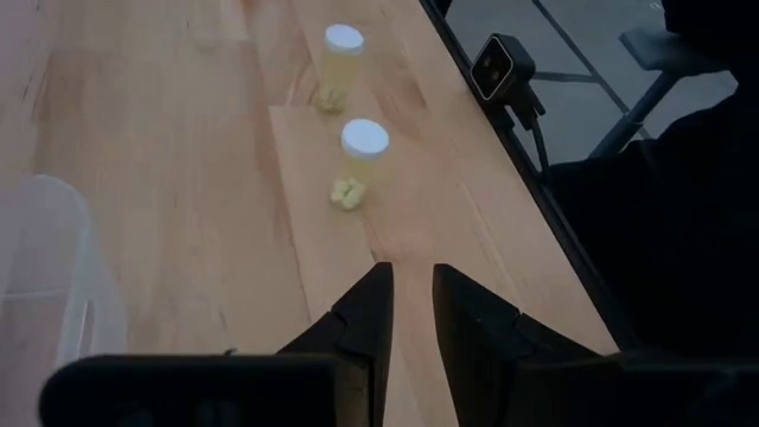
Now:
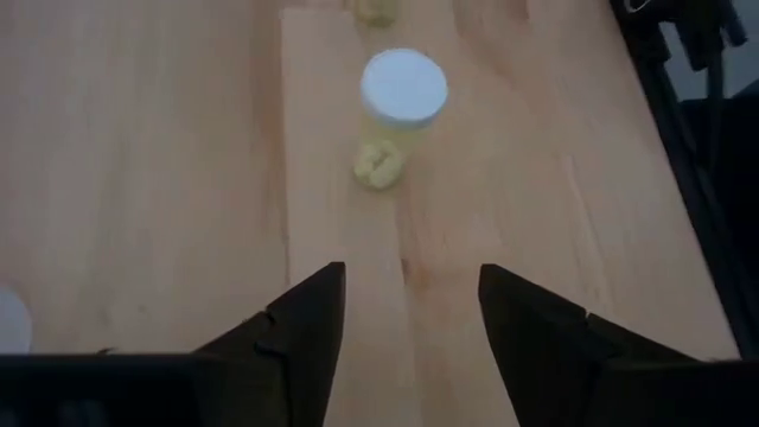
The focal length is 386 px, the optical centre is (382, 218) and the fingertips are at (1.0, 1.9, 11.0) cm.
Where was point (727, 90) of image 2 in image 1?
[545, 140]
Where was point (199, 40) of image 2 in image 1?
[218, 126]
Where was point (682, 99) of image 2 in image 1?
[525, 147]
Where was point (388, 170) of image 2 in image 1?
[354, 196]
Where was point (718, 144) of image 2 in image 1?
[549, 171]
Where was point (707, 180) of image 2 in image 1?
[550, 194]
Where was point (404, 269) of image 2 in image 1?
[374, 258]
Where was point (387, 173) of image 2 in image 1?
[354, 198]
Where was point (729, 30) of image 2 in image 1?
[537, 108]
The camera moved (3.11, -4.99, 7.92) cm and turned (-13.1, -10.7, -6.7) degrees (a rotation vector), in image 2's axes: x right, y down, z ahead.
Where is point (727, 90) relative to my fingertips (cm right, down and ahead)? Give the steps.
Same point in image 1: (545, 140)
Lens distortion: small
Without the rotation = (545, 140) rotated by (13.1, 10.7, 6.7) degrees = (672, 56)
Parallax in x = 672 - 727 = -55 px
Pixels from centre = 672 - 382 = 290 px
Depth = (focal length * move right - pixels from centre * move ahead) / parallax = (386 * 3.11 - 290 * 7.92) / (-55) = (1200.46 - 2296.8) / (-55) = -1096.34 / (-55) = 19.9 cm
Right of the camera: about 18.1 cm
Down from the camera: about -6.7 cm
From the fingertips = (right, down, depth) - fingertips = (18.1, -6.7, 19.9) - (1.0, 1.9, 11.0) = (17.1, -8.6, 8.9) cm
Between the fingers? no
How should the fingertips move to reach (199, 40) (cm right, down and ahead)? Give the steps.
Same point in image 1: (218, 126)
Lens distortion: small
Without the rotation = (218, 126) rotated by (13.1, 10.7, 6.7) degrees = (304, 19)
Parallax in x = 304 - 199 = 105 px
Pixels from centre = 304 - 382 = -78 px
Depth = (focal length * move right - pixels from centre * move ahead) / parallax = (386 * 3.11 - (-78) * 7.92) / 105 = (1200.46 - (-617.76)) / 105 = 1818.22 / 105 = 17.3 cm
Right of the camera: about -8.3 cm
Down from the camera: about -8.1 cm
From the fingertips = (right, down, depth) - fingertips = (-8.3, -8.1, 17.3) - (1.0, 1.9, 11.0) = (-9.3, -10.0, 6.3) cm
Between the fingers? no
